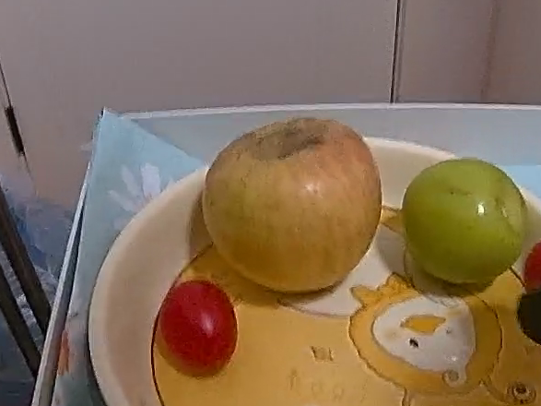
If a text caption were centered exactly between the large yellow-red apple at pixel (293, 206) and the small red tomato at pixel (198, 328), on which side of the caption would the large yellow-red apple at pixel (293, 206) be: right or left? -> right
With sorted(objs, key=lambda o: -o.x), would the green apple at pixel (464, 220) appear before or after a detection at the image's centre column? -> before
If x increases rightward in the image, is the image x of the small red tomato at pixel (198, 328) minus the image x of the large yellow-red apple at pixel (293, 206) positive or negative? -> negative
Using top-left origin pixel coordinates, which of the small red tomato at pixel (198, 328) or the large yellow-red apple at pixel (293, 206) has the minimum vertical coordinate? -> the large yellow-red apple
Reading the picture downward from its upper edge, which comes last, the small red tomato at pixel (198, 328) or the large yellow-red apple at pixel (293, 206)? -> the small red tomato
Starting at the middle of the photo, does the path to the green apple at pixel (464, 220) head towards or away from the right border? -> towards
